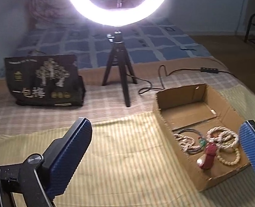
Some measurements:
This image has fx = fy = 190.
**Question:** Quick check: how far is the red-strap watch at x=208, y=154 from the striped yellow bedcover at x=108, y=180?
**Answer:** about 0.200 meters

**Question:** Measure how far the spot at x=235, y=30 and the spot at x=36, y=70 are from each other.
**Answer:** about 2.296 meters

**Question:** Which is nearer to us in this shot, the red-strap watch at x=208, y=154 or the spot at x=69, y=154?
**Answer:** the spot at x=69, y=154

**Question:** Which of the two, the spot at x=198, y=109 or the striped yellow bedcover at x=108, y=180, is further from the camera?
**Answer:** the spot at x=198, y=109

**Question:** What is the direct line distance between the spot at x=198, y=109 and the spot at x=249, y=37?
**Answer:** about 2.076 meters

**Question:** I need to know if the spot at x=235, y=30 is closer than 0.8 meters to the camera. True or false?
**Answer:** false

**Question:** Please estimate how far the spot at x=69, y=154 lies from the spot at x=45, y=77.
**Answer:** about 0.434 meters

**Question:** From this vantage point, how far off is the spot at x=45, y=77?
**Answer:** about 0.473 meters

